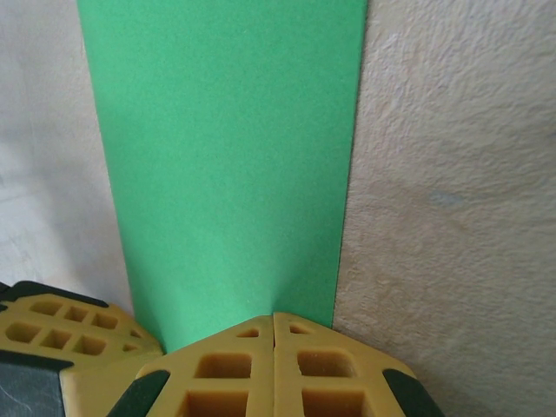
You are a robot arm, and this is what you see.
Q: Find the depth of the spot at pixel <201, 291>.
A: About 4.3 in.
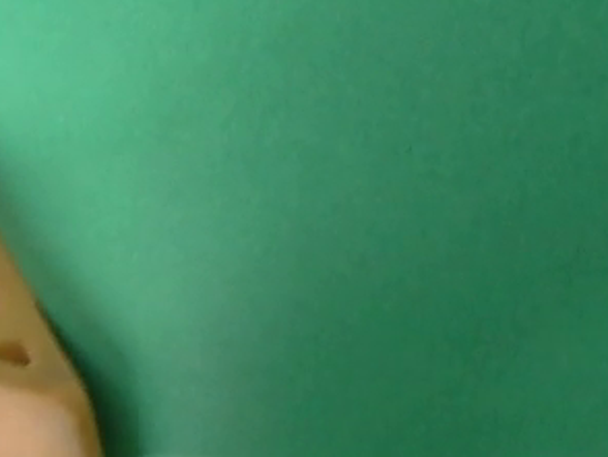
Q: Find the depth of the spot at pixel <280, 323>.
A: About 3.6 in.
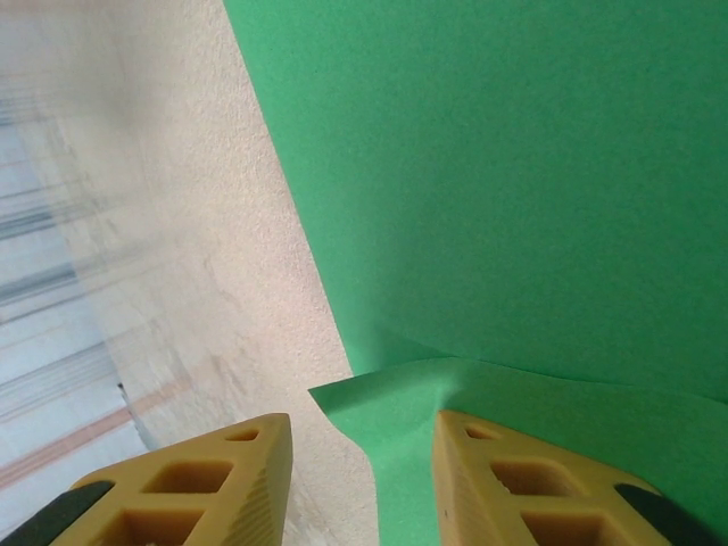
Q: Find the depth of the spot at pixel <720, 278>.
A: About 1.9 in.
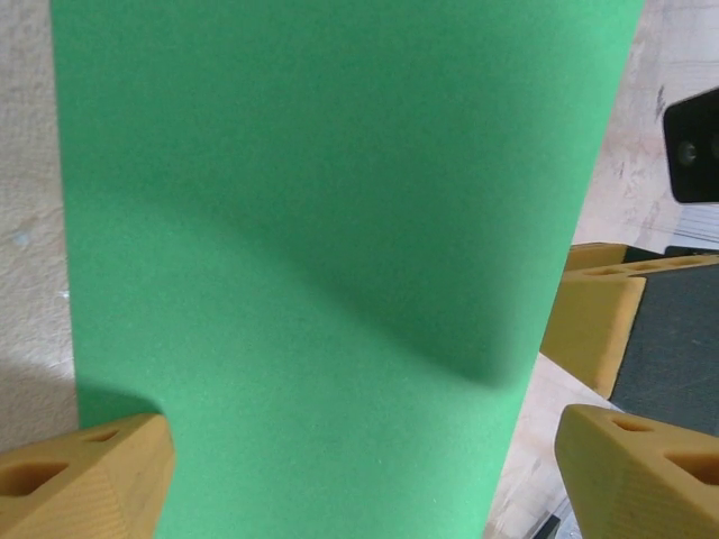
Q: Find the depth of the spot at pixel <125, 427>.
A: About 3.3 in.
